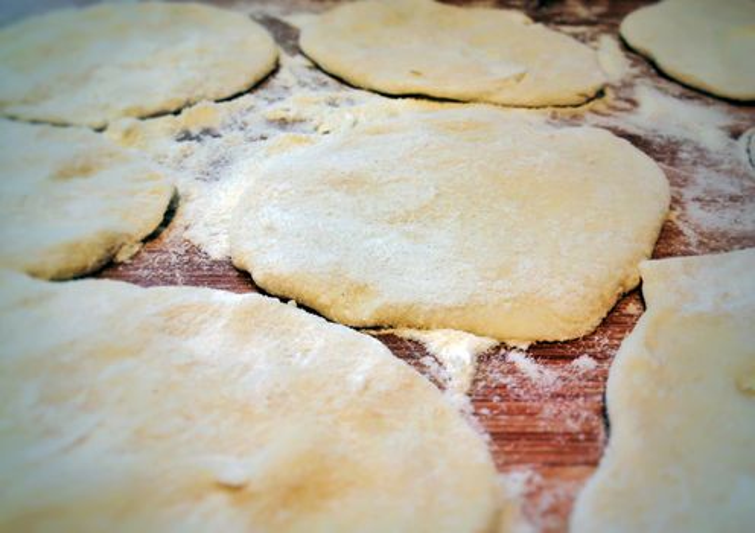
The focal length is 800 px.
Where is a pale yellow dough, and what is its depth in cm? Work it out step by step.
Location: (455, 224)
Opposite edges: (230, 230), (662, 221)
Apparent size = sqrt((662 - 230)**2 + (230 - 221)**2) = 432 px
Real size ~ 15.0 cm
Distance from the camera = focal length * real size / apparent size = 800 * 15.0 / 432 = 27.8 cm
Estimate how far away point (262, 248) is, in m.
0.269
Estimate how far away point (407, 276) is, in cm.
25.9
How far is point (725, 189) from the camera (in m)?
0.311
